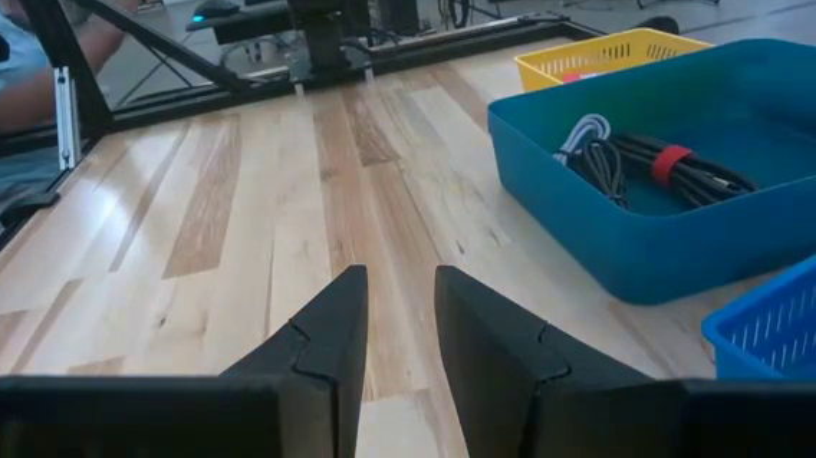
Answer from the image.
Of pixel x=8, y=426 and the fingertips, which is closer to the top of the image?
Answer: the fingertips
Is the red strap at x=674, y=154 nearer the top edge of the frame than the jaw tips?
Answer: yes
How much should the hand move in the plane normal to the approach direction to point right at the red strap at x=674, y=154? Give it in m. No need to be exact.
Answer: right 0.22m, down 0.03m
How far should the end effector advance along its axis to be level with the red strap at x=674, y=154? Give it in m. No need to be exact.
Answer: 0.23m
